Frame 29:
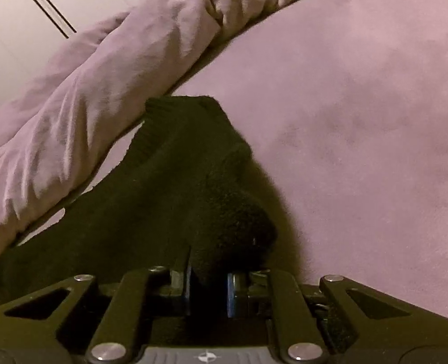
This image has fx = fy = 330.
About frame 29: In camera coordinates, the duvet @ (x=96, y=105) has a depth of 50 cm.
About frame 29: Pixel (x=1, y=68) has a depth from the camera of 179 cm.
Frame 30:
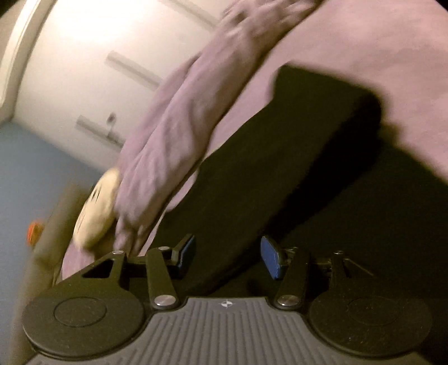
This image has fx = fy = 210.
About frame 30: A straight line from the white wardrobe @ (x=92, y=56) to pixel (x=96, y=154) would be 117 cm long.
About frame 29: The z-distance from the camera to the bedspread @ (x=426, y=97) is 20 cm.
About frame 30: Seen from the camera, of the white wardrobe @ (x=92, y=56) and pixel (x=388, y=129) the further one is the white wardrobe @ (x=92, y=56).
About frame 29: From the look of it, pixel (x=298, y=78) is 32 cm from the camera.
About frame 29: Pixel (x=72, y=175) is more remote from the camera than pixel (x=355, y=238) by 34 cm.
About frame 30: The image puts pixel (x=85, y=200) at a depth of 161 cm.
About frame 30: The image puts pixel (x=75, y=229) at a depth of 64 cm.
